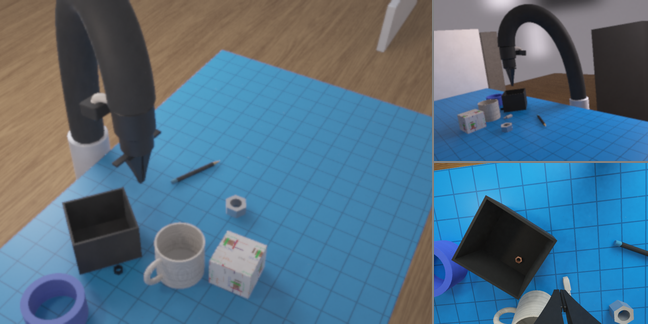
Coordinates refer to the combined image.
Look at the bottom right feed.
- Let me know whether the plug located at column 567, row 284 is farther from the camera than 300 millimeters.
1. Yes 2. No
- 2.
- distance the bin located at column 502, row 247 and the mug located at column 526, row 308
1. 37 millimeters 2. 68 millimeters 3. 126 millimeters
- 3.
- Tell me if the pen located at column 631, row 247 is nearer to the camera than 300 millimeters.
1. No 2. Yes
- 2.
